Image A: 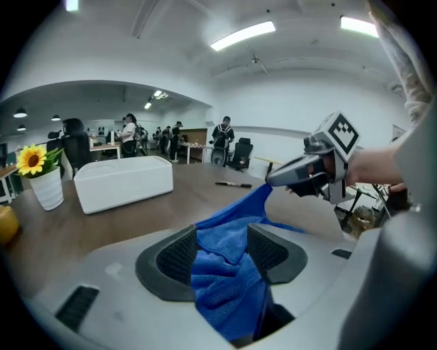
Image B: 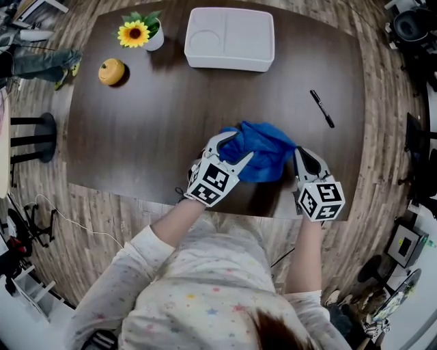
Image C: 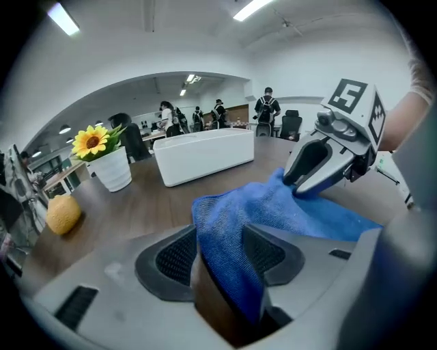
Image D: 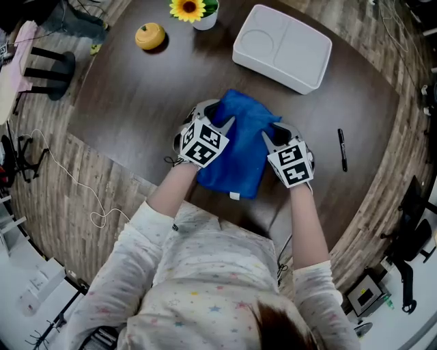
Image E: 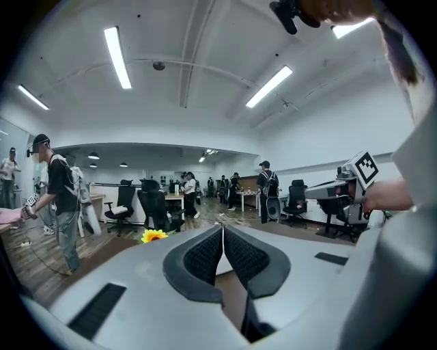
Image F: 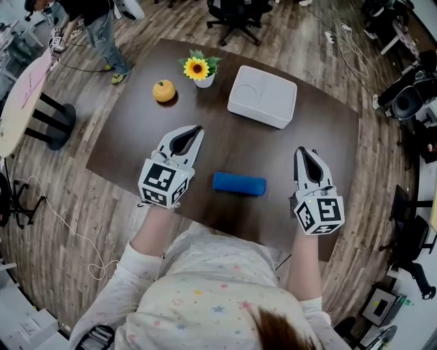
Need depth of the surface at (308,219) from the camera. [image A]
22 centimetres
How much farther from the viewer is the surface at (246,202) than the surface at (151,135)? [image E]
205 centimetres
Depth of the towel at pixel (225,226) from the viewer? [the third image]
11 centimetres
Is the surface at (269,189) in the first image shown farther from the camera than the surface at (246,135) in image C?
nope
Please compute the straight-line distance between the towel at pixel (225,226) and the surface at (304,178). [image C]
13 centimetres
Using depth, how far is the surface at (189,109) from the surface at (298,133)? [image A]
402 centimetres
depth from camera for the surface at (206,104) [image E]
272 centimetres
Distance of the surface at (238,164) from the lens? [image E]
481 centimetres
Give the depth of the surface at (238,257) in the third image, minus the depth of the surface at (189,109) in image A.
-372 centimetres
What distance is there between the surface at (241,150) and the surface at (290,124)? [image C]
266 centimetres
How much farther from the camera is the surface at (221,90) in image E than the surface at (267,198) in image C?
208 centimetres
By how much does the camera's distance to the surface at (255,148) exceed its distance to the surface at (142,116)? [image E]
130 centimetres
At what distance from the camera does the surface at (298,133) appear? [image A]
189 centimetres
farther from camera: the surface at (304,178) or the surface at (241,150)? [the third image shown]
the surface at (241,150)
